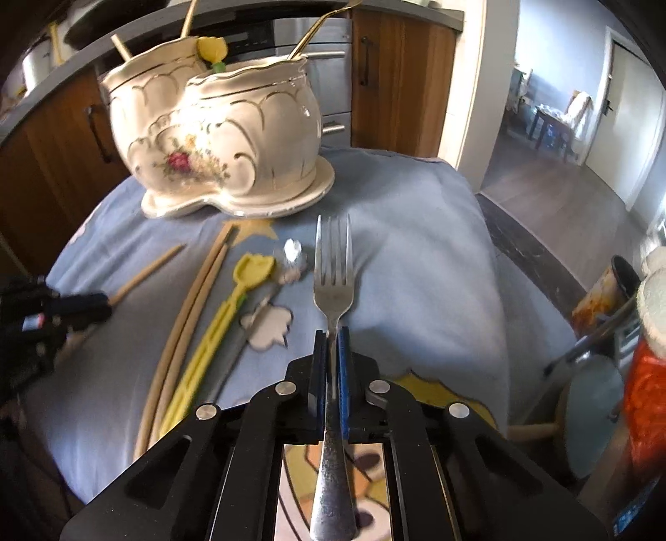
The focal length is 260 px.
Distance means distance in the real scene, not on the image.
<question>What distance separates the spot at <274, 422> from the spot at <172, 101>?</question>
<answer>Somewhere around 18.9 centimetres.</answer>
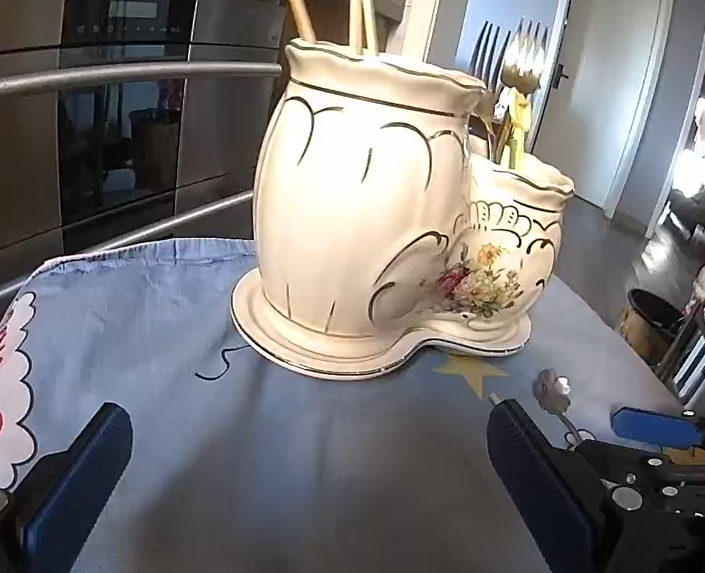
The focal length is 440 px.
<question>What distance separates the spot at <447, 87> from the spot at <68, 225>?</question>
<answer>Somewhere around 47.5 centimetres.</answer>
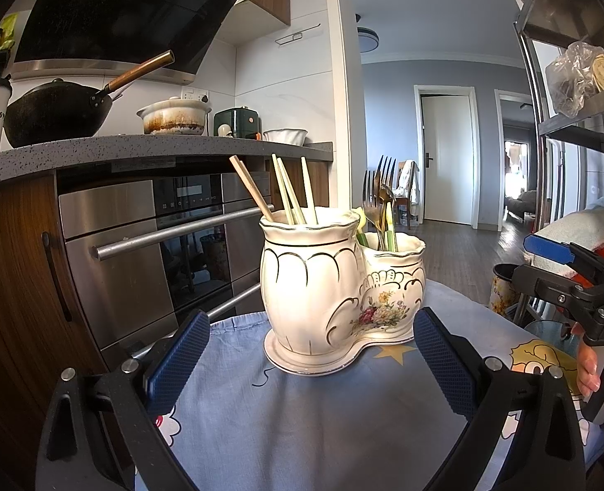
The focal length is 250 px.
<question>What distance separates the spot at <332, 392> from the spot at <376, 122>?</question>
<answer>Somewhere around 386.4 centimetres.</answer>
